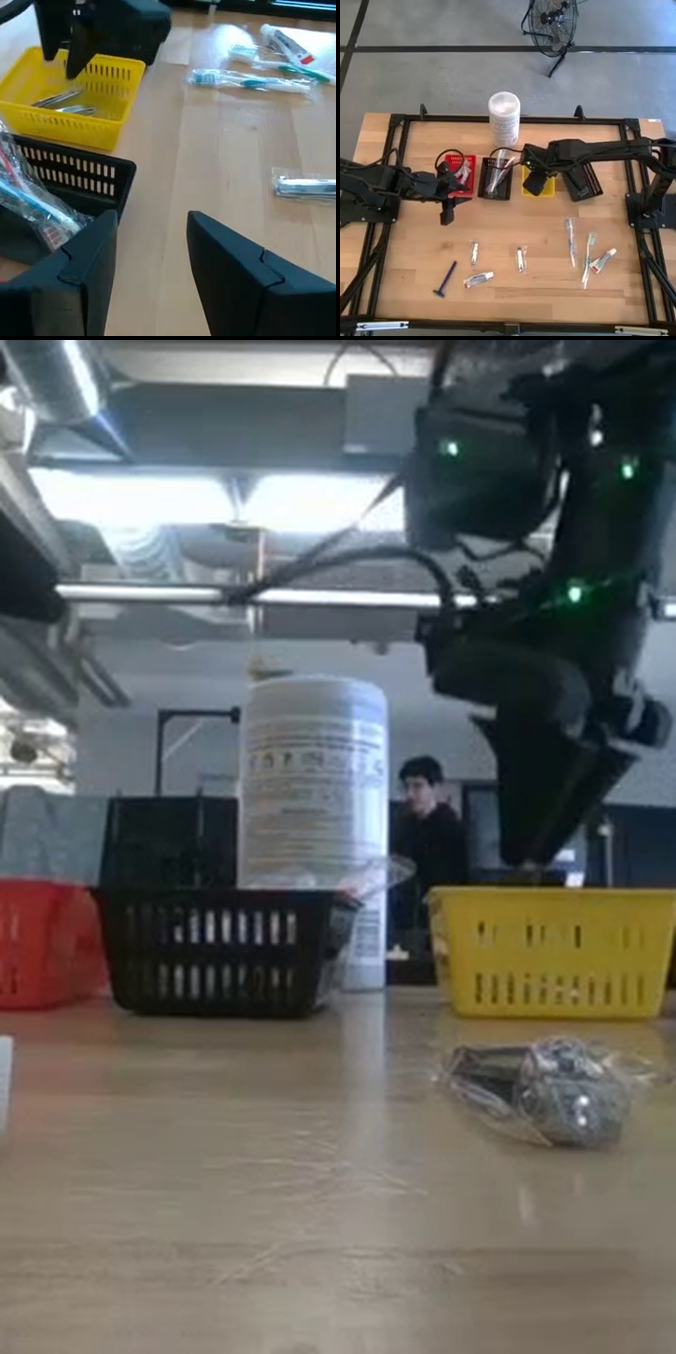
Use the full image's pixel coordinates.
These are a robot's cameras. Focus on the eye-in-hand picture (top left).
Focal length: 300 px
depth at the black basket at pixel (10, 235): 0.264 metres.
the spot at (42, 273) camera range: 0.059 metres.
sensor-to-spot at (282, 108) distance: 0.426 metres.
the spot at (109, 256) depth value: 0.084 metres.
